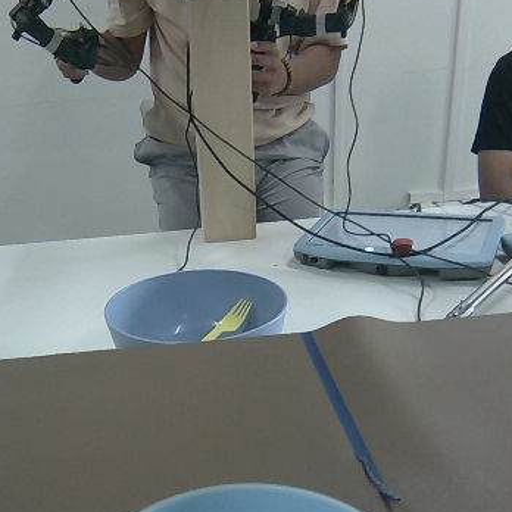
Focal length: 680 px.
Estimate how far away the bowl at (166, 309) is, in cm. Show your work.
Real span ≈ 19.6 cm
Edges: (104, 314), (286, 297)
Apparent span = sqrt((286 - 104)^2 + (314 - 297)^2) = 183 px
Depth = focal length * real span / apparent span = 680 * 19.6 / 183 = 72.8 cm
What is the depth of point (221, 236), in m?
1.207
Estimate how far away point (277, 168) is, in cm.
147.5
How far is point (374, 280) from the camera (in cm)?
99.5
